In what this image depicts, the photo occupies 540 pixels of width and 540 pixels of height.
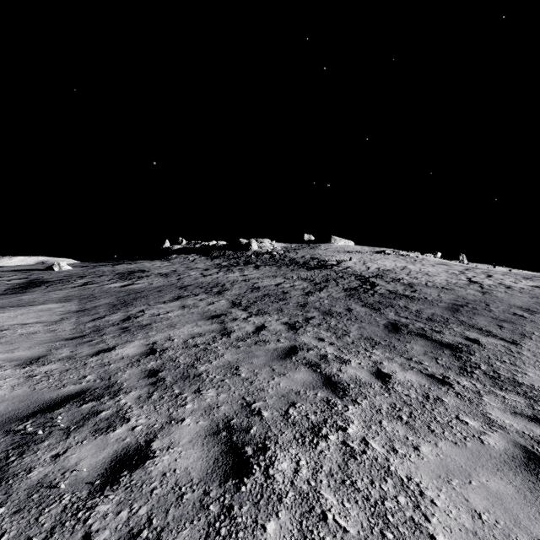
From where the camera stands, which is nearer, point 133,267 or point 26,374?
point 26,374

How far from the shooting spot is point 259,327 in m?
8.27

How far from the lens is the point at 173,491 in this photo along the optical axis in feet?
7.39

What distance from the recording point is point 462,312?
1009 centimetres

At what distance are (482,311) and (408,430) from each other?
9.34 metres

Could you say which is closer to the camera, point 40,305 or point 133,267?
point 40,305

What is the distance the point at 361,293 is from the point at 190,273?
14466mm

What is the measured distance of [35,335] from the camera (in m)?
7.32

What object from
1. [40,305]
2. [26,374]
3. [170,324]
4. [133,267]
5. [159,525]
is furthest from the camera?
[133,267]

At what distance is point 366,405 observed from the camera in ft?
12.5

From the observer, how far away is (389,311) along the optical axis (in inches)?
407

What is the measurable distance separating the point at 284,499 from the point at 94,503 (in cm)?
151

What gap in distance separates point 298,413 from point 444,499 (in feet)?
5.31

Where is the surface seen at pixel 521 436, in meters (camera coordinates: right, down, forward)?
(3.08, 2.04, 3.30)

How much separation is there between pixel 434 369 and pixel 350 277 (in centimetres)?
1378

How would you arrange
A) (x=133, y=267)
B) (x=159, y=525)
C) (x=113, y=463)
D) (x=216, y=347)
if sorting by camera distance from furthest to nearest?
(x=133, y=267) → (x=216, y=347) → (x=113, y=463) → (x=159, y=525)

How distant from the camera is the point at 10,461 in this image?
260 cm

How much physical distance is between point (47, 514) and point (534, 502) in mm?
3974

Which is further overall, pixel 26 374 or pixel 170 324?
pixel 170 324

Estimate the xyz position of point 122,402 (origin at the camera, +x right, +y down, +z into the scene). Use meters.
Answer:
(-2.05, 1.84, 3.77)

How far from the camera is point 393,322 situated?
29.0ft

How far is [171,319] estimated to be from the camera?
30.3 feet

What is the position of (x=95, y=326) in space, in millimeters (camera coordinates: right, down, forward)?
(-5566, 1792, 8625)
